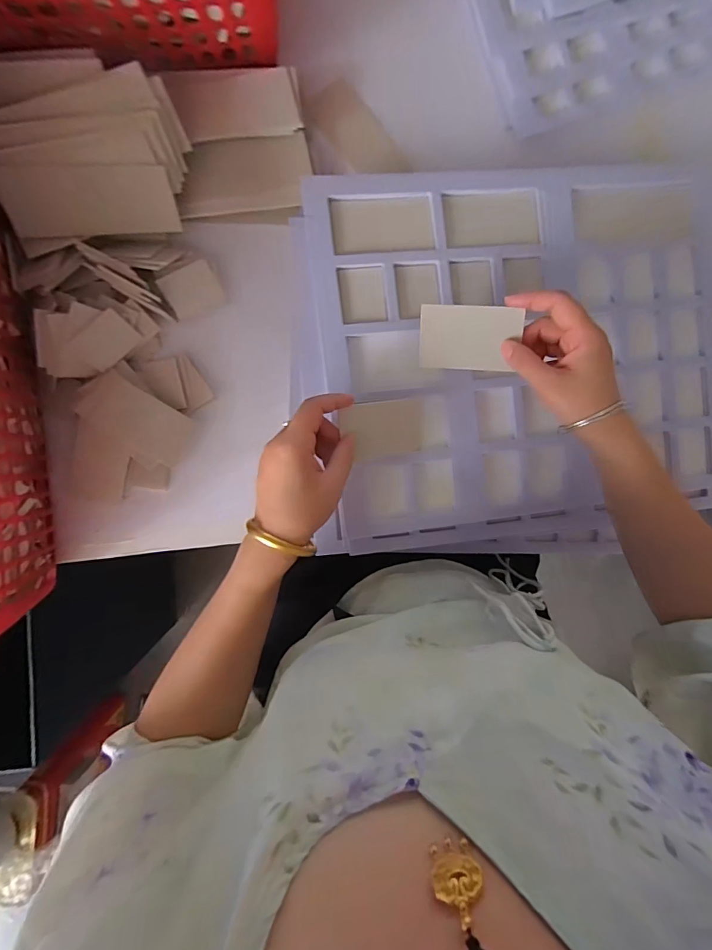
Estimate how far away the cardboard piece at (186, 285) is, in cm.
44.1
